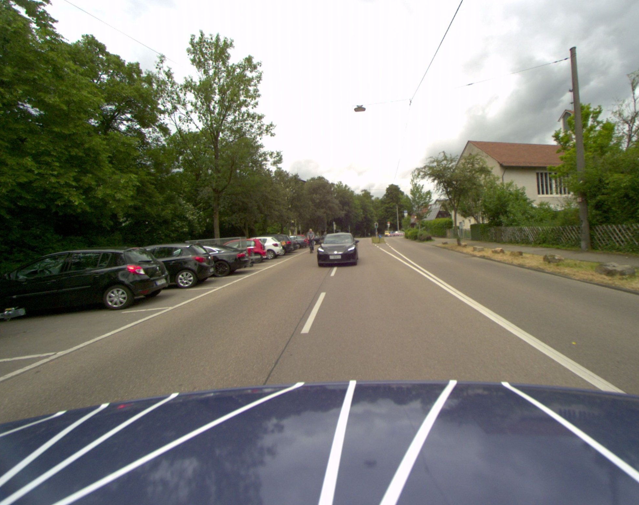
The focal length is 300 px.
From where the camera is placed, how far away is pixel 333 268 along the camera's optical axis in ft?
44.1

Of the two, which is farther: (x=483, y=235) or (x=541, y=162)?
(x=541, y=162)

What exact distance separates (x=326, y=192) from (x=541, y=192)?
105ft

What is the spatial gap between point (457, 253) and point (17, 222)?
72.1 ft

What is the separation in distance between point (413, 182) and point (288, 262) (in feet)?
79.7

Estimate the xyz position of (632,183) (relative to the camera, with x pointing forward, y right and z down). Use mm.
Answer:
(9008, 11007, -2376)

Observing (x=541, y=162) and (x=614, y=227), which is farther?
(x=541, y=162)

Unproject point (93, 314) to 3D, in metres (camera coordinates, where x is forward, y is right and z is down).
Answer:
(8.00, -5.37, 1.46)

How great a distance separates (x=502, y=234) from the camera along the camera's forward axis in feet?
67.0

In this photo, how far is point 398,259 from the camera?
1593 cm

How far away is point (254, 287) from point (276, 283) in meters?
0.78

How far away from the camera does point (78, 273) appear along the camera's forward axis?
7.85m

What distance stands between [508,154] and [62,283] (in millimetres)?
49935

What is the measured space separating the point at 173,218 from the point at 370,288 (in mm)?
21942

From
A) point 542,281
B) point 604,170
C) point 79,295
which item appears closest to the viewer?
point 79,295

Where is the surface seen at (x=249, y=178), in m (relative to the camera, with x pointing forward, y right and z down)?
(24.53, -5.49, -6.06)

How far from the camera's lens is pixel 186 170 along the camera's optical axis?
30917 millimetres

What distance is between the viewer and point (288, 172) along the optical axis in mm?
39920

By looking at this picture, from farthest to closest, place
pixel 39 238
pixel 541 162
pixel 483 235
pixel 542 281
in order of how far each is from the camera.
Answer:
pixel 541 162 → pixel 483 235 → pixel 39 238 → pixel 542 281

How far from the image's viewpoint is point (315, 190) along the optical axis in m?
47.1

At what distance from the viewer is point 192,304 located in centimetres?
817

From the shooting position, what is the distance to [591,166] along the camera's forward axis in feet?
39.8

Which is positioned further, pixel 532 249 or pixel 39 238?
pixel 39 238
